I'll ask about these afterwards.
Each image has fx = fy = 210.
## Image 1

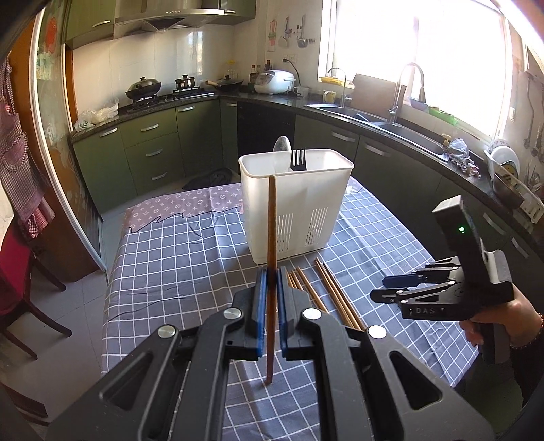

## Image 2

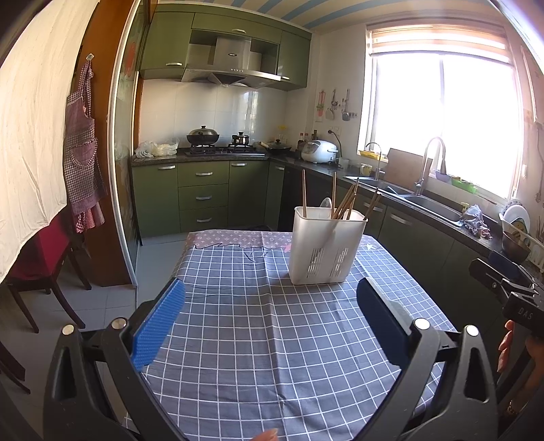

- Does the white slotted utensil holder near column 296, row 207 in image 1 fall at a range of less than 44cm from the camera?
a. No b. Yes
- b.
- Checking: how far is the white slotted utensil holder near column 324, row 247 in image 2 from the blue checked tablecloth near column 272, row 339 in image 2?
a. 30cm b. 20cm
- b.
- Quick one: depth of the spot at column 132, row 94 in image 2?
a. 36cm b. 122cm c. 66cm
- b.
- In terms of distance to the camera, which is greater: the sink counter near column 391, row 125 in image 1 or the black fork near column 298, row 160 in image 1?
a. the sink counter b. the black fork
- a.
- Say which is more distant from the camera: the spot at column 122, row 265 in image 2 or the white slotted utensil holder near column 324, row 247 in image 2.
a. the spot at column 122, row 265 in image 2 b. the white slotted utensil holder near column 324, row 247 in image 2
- a.
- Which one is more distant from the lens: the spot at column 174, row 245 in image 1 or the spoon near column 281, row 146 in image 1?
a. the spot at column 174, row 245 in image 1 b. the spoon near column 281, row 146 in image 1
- a.
